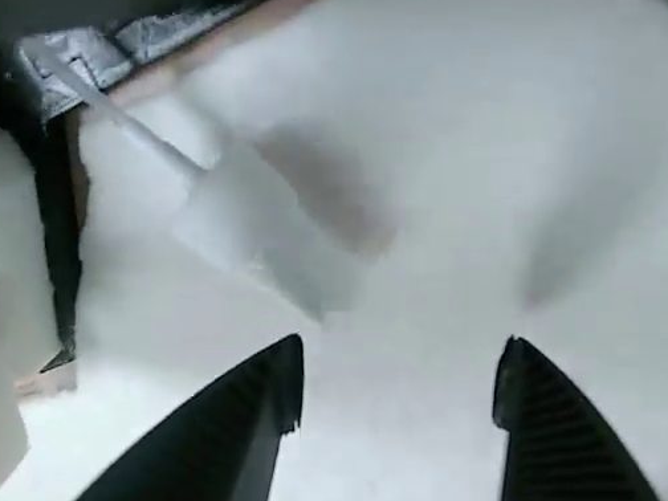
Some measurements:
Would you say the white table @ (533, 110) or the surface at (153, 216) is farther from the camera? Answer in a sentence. From the camera's viewpoint, the farther of the white table @ (533, 110) and the surface at (153, 216) is the surface at (153, 216).
